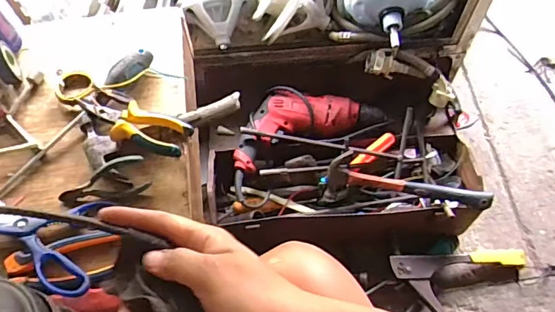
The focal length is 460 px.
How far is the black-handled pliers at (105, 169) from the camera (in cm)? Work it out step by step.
Edges: (70, 206), (150, 183)
True size parallel to the image plane ≈ 10.4 cm
Size in the image = √((150 − 70)² + (206 − 183)²) = 83 px
Distance from the camera = focal length × true size / size in the image = 460 × 10.4 / 83 = 57.6 cm
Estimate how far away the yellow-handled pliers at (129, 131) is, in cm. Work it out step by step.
Edges: (78, 101), (192, 134)
True size parallel to the image plane ≈ 15.2 cm
Size in the image = √((192 − 78)² + (134 − 101)²) = 119 px
Distance from the camera = focal length × true size / size in the image = 460 × 15.2 / 119 = 58.8 cm
